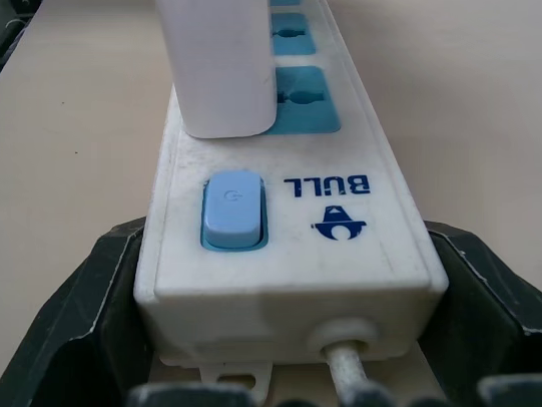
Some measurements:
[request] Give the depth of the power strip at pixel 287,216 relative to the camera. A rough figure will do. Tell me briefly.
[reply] It's about 3 in away.
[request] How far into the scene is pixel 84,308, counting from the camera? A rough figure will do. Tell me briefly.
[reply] 2 in.
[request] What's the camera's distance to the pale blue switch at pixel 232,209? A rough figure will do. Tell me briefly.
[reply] It's 3 in away.
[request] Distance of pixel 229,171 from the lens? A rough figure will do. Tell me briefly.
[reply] Roughly 3 in from the viewpoint.
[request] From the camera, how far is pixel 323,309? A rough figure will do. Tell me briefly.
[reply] 3 in.
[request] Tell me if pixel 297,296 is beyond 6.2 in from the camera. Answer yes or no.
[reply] no
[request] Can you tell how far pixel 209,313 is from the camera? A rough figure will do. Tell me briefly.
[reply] Looks like 3 in.
